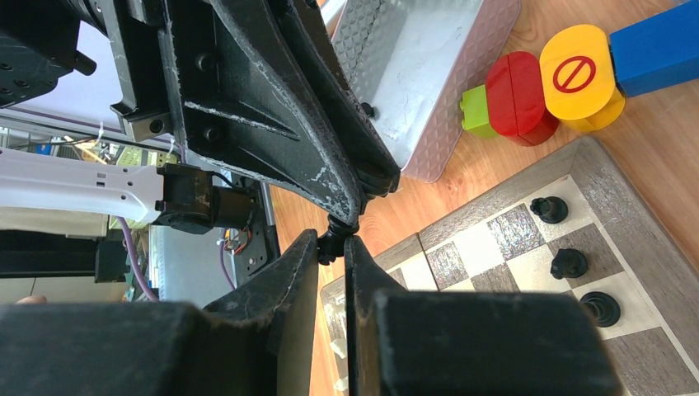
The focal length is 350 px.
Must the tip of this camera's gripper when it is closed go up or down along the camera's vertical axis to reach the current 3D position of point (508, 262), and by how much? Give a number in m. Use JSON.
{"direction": "down", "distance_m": 0.028}

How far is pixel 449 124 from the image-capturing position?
0.975 feet

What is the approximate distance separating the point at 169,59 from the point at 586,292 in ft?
0.813

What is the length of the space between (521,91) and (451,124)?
0.206ft

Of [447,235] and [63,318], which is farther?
[447,235]

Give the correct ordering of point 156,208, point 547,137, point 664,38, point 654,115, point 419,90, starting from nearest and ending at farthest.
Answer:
point 664,38 < point 654,115 < point 547,137 < point 419,90 < point 156,208

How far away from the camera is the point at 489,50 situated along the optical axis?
0.286 metres

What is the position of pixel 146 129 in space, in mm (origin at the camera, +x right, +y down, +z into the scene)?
(-80, -27, 141)

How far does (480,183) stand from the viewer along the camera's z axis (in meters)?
0.294

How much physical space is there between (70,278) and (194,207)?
406.1 cm

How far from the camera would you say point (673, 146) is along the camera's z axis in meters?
0.208

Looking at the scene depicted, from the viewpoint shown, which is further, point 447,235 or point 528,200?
point 447,235

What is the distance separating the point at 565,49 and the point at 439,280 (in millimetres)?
184

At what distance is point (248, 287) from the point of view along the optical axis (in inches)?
3.35

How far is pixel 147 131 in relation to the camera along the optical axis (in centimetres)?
14.2

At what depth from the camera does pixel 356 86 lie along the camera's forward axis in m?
0.419

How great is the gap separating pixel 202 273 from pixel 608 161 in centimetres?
66.2

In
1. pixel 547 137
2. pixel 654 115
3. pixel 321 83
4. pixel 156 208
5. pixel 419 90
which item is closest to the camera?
pixel 321 83

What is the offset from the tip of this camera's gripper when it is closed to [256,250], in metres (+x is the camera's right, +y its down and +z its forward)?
(-0.127, 0.063, 0.380)

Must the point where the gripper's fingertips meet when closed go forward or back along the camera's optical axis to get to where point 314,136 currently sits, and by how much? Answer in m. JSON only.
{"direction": "back", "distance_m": 0.028}

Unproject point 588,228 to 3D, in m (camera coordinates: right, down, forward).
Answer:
(0.147, 0.019, 0.213)

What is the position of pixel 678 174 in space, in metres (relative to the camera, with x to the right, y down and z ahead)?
(0.194, -0.013, 0.205)

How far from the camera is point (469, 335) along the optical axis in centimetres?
3.2

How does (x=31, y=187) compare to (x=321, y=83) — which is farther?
(x=31, y=187)

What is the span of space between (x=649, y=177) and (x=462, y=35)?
19.3cm

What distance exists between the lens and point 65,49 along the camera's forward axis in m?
0.189

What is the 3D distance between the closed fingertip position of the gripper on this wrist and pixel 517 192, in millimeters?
160
